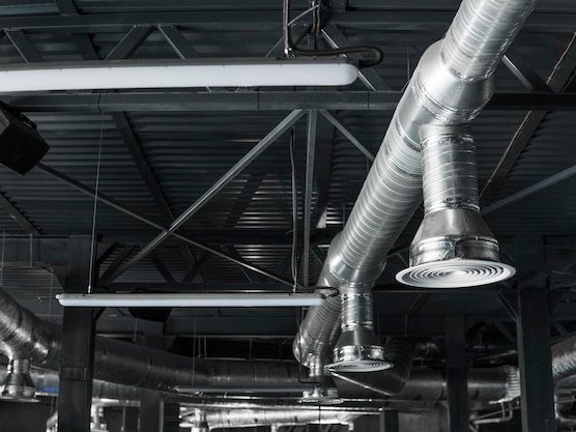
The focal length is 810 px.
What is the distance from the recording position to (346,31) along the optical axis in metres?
6.74

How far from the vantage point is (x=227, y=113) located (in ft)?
26.6

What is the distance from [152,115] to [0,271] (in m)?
7.73

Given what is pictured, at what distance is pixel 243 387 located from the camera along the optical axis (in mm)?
13613

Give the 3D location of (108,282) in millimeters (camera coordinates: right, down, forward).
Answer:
(-2545, 939, 11506)

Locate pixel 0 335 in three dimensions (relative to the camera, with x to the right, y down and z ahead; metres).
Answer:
(-3.77, 1.56, 10.66)

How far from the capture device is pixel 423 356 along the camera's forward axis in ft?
63.3

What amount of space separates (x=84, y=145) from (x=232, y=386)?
5.95 m

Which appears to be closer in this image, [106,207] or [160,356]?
[106,207]

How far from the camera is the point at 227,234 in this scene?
11732mm

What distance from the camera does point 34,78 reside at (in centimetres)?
468

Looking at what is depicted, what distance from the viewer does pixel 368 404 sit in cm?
2107

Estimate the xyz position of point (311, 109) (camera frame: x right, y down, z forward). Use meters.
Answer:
(0.19, -0.85, 6.46)

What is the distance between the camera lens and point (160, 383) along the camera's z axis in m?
15.7

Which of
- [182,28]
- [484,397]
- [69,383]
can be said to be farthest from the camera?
[484,397]

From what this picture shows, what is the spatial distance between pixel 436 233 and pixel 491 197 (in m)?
5.62

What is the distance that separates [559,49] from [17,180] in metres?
6.54

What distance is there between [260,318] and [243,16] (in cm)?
1139

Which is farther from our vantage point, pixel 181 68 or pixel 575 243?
pixel 575 243

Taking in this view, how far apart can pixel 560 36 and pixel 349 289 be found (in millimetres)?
3586

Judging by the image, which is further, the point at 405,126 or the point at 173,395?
the point at 173,395

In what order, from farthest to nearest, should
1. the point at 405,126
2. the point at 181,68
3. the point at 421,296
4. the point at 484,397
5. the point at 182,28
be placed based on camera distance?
1. the point at 484,397
2. the point at 421,296
3. the point at 182,28
4. the point at 405,126
5. the point at 181,68

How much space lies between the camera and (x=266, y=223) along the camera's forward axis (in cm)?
1153
